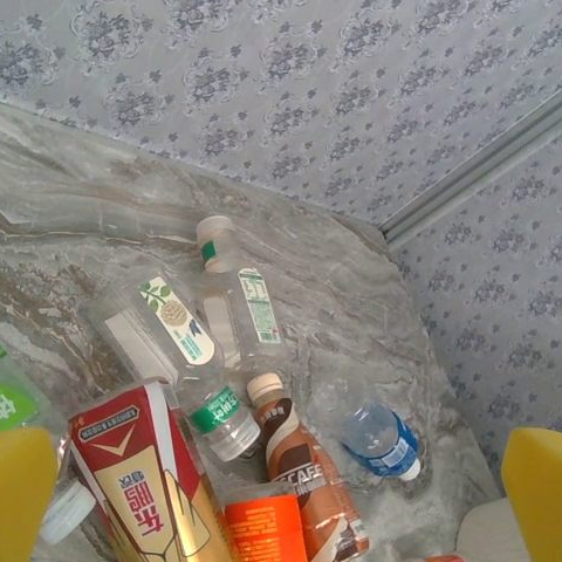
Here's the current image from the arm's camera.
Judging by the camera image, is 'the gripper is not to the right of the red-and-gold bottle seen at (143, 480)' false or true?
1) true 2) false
2
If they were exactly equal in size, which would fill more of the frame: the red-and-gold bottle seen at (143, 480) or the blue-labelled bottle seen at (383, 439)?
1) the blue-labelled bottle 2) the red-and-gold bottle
2
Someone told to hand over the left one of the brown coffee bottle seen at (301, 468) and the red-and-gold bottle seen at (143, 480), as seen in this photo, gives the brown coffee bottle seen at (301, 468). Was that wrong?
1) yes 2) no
1
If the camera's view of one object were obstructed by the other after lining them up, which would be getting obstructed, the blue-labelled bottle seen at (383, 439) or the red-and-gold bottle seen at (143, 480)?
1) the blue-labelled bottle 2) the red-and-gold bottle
1
